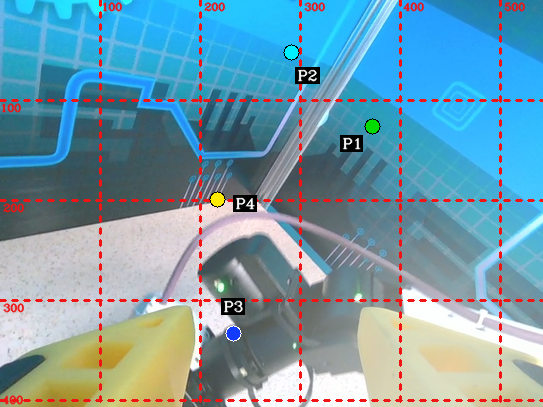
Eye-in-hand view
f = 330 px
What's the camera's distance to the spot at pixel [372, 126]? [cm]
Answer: The range from the camera to the spot at pixel [372, 126] is 75.4 centimeters.
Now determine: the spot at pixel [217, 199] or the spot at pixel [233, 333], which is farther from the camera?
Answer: Depth comparison of the spot at pixel [217, 199] and the spot at pixel [233, 333]: the farther is the spot at pixel [217, 199].
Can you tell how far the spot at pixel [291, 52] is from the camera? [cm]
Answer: Along the camera's viewing axis, the spot at pixel [291, 52] is 64.6 centimeters out.
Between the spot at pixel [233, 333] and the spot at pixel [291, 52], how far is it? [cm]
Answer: The real-world distance between the spot at pixel [291, 52] and the spot at pixel [233, 333] is approximately 54.1 centimeters.
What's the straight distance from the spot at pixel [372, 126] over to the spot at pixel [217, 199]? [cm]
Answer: The segment joining the spot at pixel [372, 126] and the spot at pixel [217, 199] has a length of 41.3 centimeters.
